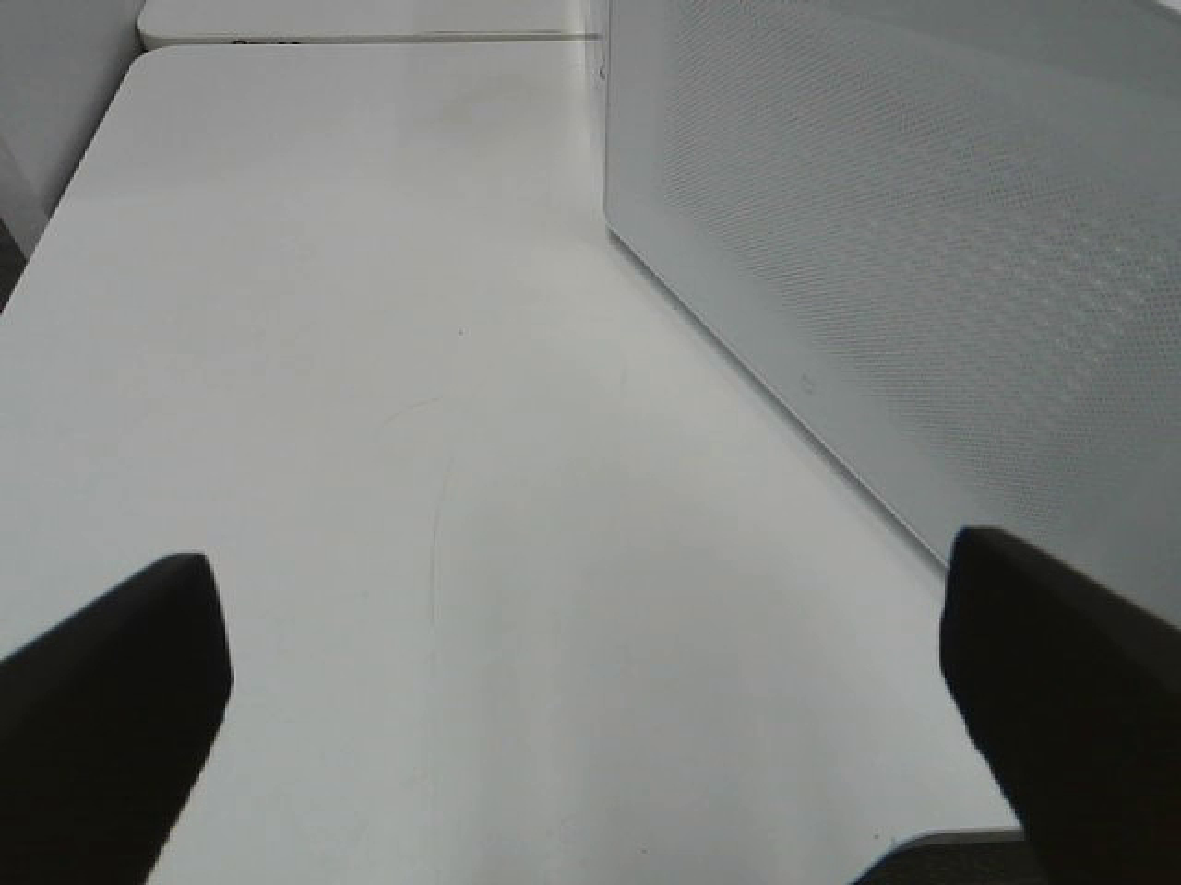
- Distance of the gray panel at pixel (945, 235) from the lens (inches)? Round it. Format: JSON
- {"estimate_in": 13}
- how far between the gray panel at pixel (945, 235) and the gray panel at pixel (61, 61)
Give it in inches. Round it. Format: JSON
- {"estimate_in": 23}
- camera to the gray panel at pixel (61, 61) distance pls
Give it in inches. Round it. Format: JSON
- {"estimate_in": 24}
